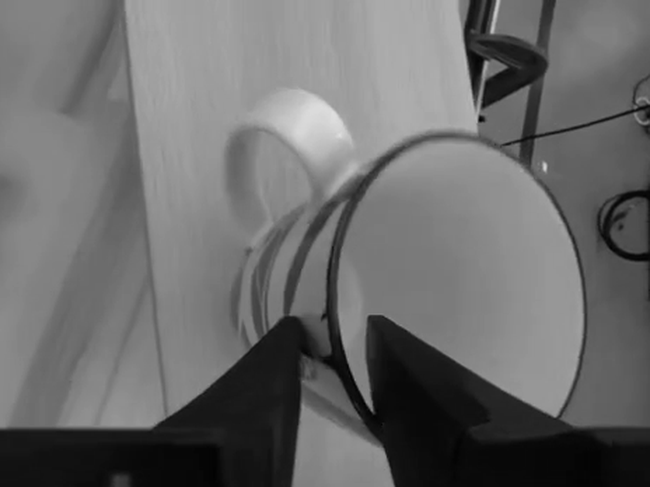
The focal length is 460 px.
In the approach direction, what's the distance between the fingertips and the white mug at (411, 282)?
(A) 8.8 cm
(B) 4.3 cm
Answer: B
